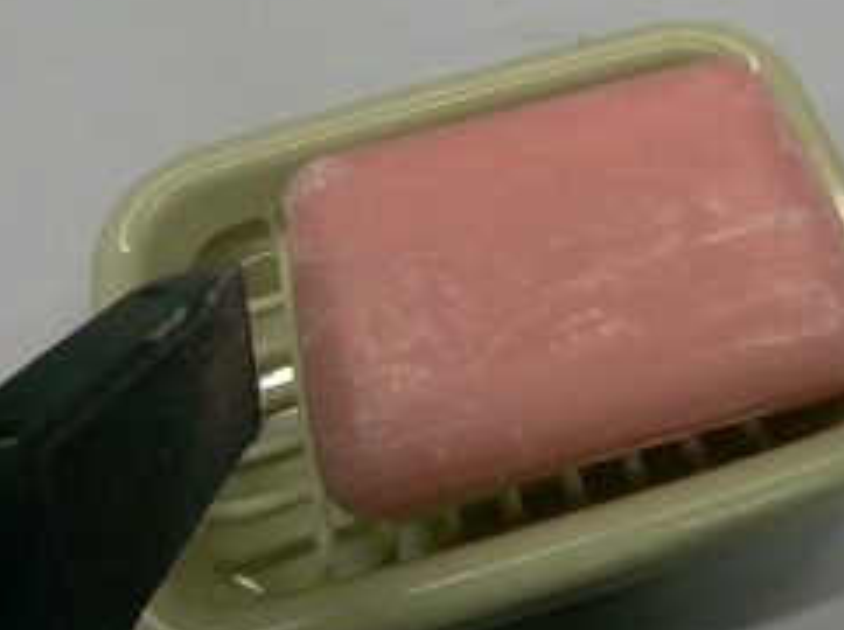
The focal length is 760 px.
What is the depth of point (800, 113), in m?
0.127
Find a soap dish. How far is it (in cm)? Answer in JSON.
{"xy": [232, 614], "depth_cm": 9.9}
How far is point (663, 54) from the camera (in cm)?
13.5
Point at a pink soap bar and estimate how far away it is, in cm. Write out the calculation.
Pixel: (583, 292)
Edges: (301, 355), (827, 206)
Size in pixels = √((827 − 301)² + (355 − 206)²) = 547 px
Real size ≈ 7.5 cm
Distance = focal length × real size ÷ size in pixels = 760 × 7.5 ÷ 547 = 10.4 cm
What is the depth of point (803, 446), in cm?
10.2
